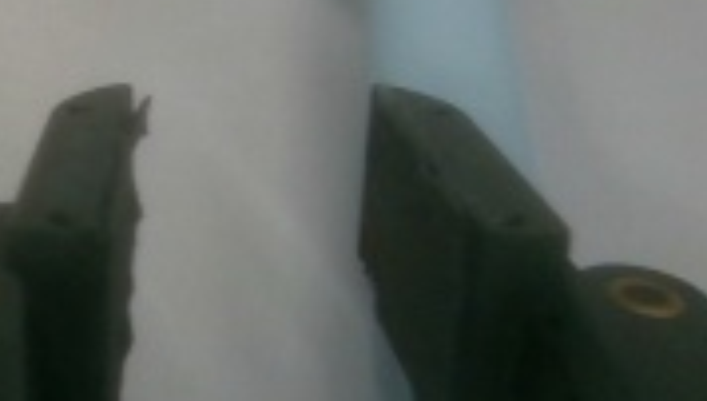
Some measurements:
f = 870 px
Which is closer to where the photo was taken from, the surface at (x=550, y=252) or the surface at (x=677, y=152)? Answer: the surface at (x=550, y=252)
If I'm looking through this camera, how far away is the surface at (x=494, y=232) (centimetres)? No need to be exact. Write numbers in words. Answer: seven centimetres
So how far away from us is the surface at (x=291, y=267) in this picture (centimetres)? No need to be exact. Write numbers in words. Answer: sixteen centimetres
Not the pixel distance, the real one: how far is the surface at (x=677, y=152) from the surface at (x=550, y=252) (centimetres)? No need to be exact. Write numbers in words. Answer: ten centimetres
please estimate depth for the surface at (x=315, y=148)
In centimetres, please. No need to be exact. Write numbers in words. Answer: sixteen centimetres
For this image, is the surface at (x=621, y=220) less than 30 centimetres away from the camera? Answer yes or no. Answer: yes
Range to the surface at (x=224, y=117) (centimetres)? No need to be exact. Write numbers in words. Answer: sixteen centimetres
